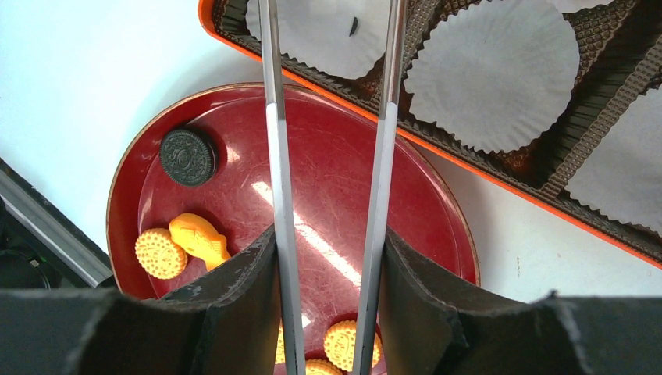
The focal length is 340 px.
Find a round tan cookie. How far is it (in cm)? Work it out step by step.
Position in the image: (161, 257)
Endpoints: (142, 232), (176, 275)
Span in pixels = √((176 − 142)² + (275 − 232)²) = 55 px
Actual span ≈ 4.7 cm
Distance from the camera = focal length × actual span / span in pixels = 340 × 4.7 / 55 = 29.1 cm
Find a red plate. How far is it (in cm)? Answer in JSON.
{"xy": [332, 134], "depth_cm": 23.7}
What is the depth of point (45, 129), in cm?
29.6
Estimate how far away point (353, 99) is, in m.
0.178
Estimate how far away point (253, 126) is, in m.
0.246
